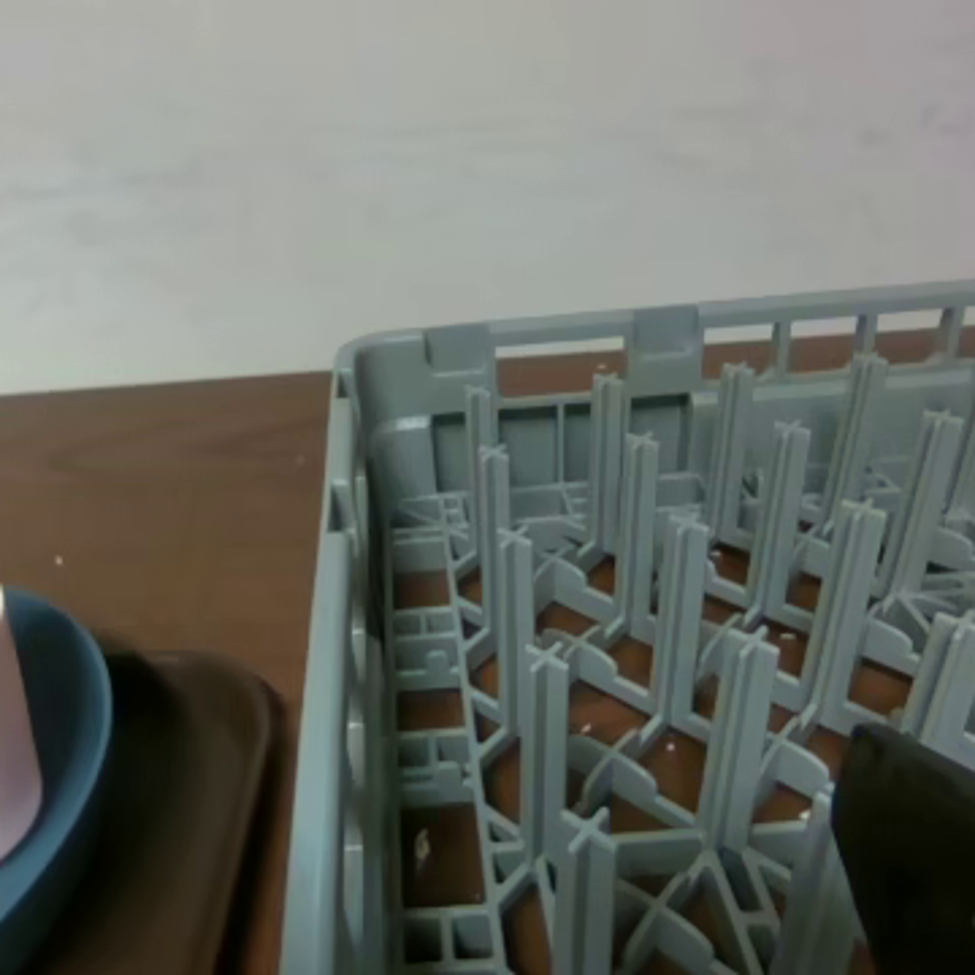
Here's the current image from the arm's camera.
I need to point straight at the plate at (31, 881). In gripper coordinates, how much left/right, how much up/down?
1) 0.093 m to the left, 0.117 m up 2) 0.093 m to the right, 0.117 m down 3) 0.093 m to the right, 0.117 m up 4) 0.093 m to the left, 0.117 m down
4
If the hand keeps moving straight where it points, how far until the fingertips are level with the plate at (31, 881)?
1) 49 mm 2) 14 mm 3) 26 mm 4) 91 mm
4
